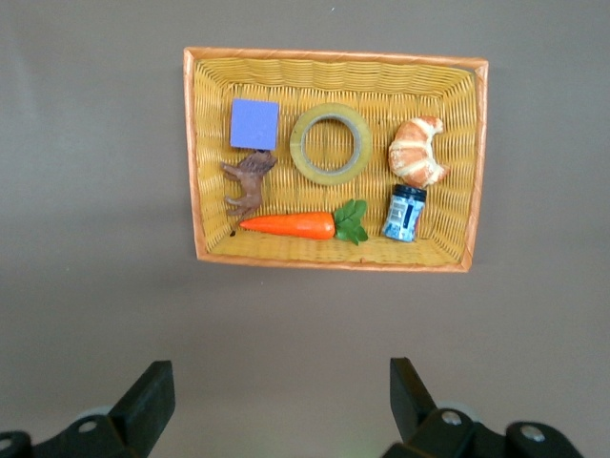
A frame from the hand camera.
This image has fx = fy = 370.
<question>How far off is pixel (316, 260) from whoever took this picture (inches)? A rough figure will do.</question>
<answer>21 inches.</answer>
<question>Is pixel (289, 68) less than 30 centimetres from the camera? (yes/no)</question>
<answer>No.</answer>
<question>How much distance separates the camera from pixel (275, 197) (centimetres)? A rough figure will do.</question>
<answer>57 centimetres.</answer>
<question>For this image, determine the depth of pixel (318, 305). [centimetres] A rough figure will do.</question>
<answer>60 centimetres.</answer>
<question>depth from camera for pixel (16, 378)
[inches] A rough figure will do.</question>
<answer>24 inches.</answer>
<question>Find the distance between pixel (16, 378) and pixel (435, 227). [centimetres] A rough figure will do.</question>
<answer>74 centimetres.</answer>
